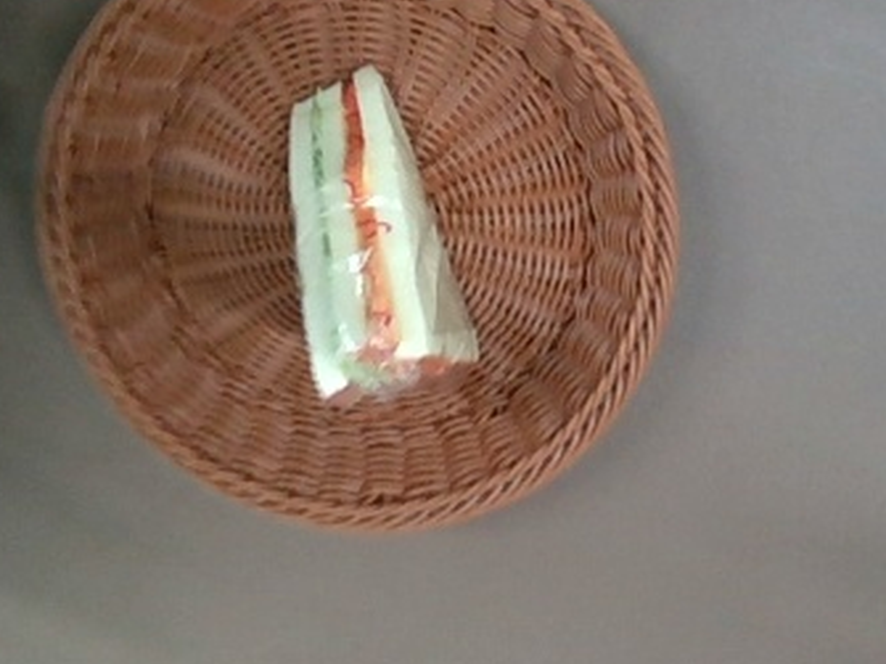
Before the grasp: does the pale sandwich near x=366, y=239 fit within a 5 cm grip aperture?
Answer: No
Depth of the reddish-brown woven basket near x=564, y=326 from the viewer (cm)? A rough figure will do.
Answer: 53 cm
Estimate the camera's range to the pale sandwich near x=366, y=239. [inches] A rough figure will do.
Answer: 17 in
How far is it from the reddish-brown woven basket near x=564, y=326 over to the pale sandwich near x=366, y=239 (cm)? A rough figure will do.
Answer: 14 cm
